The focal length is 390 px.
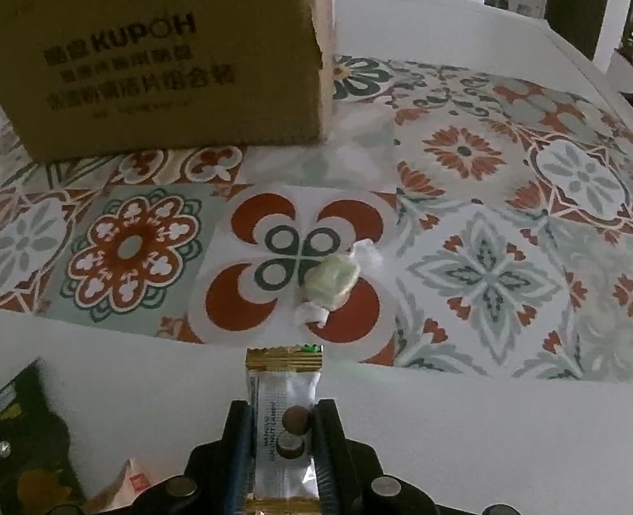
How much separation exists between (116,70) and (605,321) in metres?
0.296

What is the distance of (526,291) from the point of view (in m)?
0.169

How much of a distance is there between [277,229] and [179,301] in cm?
6.0

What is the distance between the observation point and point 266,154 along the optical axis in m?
0.235

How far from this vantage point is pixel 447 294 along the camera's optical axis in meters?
0.169

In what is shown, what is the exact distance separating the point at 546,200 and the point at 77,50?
289 mm

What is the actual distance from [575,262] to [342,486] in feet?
0.588

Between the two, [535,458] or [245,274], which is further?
[245,274]

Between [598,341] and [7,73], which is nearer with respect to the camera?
[598,341]

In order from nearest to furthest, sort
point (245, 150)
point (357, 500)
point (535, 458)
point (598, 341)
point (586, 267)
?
point (357, 500) < point (535, 458) < point (598, 341) < point (586, 267) < point (245, 150)

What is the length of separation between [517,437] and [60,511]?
0.152 metres

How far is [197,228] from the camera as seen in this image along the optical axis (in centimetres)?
19.9

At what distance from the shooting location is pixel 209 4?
0.160 meters

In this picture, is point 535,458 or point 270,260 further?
point 270,260

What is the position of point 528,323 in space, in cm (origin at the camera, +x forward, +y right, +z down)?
(15.9, 9.7, 2.7)

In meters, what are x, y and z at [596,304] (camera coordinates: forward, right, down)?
(0.163, 0.144, 0.019)

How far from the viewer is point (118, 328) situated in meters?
0.163

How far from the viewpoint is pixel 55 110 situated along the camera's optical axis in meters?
0.211

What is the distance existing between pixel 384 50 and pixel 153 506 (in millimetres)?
385

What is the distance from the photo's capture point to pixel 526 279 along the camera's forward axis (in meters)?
0.173

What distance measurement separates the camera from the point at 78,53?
0.583ft

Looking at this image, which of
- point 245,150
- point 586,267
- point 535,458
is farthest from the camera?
point 245,150

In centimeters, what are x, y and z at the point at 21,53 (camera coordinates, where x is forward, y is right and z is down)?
(17.0, -17.8, -13.7)
